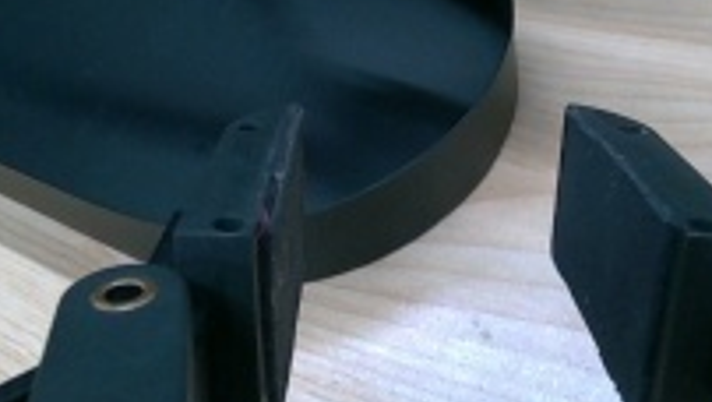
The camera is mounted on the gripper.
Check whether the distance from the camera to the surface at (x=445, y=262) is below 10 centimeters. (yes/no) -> no
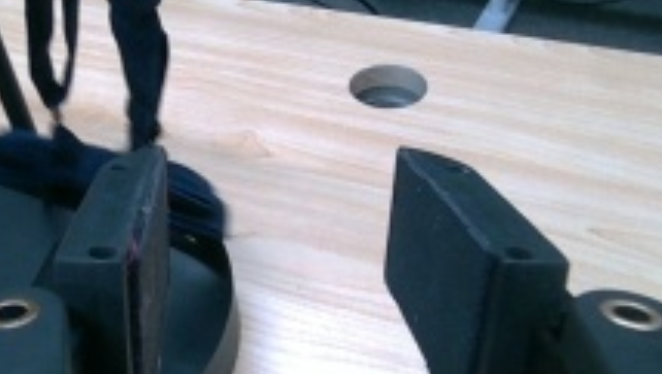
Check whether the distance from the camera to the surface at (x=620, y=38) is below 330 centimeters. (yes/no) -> yes
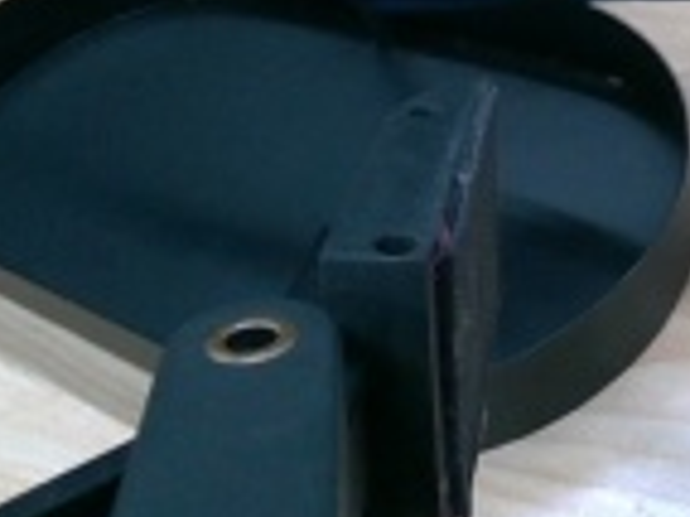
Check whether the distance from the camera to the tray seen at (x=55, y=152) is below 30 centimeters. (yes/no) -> no
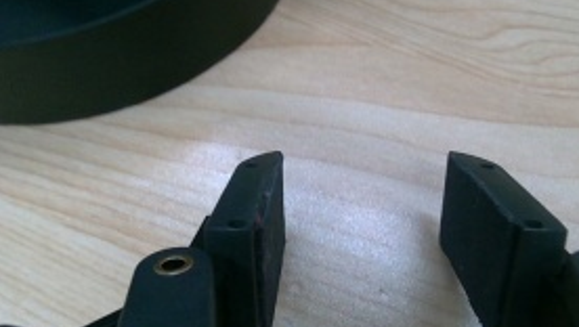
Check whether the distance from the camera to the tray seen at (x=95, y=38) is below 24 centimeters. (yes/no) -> yes
